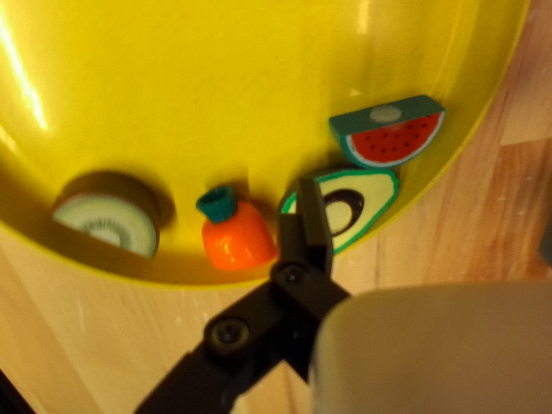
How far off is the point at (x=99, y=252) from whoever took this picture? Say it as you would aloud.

twenty centimetres

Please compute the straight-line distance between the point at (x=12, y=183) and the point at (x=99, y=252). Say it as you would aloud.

five centimetres

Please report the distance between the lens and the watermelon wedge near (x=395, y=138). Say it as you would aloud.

nineteen centimetres

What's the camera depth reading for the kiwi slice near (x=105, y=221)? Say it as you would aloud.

nineteen centimetres

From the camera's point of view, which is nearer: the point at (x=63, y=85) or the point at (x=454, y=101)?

the point at (x=63, y=85)

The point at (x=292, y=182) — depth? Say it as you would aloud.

twenty-two centimetres

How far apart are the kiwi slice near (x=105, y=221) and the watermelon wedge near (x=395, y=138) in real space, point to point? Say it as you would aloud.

fourteen centimetres

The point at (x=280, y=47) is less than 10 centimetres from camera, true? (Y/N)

N

